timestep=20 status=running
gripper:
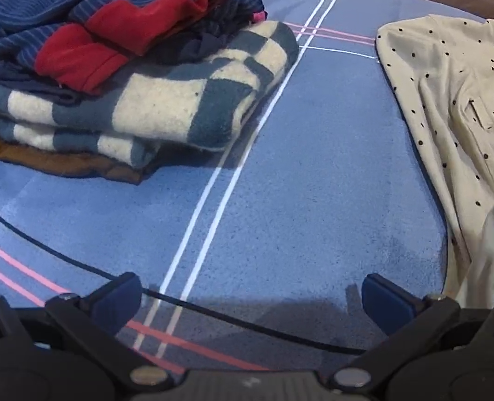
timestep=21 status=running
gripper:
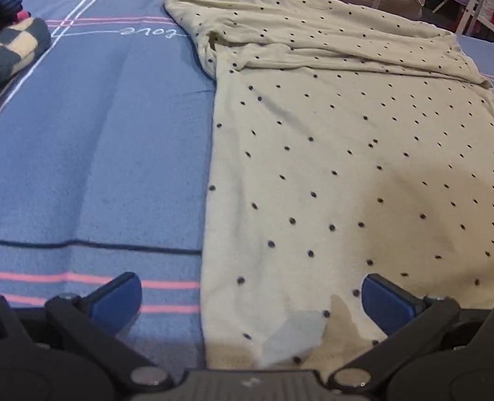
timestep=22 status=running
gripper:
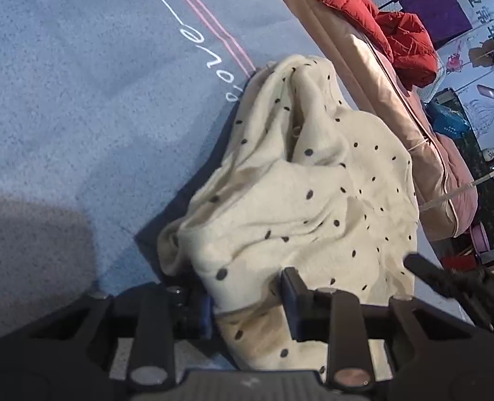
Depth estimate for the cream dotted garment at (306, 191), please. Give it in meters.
0.150
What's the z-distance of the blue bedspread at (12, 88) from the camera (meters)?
0.096
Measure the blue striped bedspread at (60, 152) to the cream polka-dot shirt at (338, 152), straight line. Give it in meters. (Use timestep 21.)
0.201
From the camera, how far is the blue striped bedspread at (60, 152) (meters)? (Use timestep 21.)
0.209
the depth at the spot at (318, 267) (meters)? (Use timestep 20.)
0.184
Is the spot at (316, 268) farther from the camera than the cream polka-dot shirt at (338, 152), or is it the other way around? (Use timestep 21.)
cream polka-dot shirt at (338, 152)
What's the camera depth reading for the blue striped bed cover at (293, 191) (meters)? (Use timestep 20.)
0.216
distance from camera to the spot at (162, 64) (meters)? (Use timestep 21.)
0.305
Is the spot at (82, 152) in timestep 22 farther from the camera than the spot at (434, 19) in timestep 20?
no
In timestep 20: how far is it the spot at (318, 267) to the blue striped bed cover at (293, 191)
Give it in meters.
0.054
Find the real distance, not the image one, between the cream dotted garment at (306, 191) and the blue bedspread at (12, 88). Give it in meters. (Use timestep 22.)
0.126
